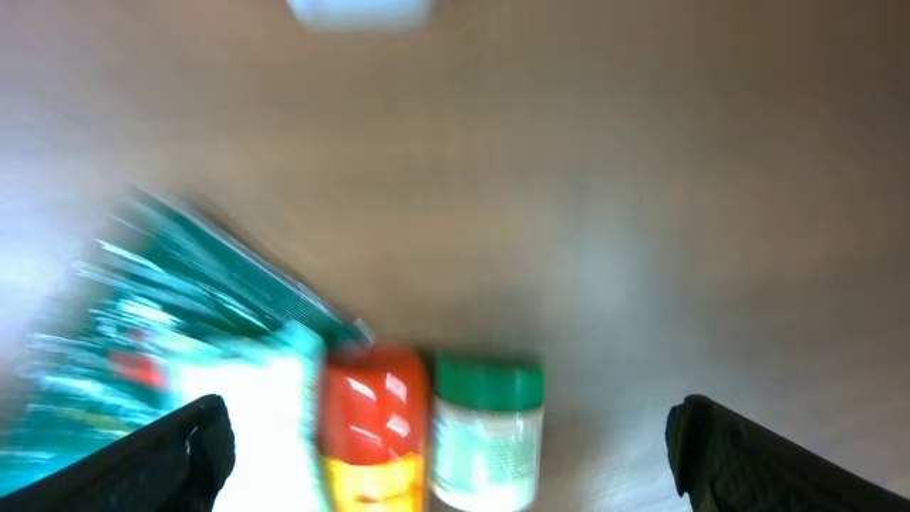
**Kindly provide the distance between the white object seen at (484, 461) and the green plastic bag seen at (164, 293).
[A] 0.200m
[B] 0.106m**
A

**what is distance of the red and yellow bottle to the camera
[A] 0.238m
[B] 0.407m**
A

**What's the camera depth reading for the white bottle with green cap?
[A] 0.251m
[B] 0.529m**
A

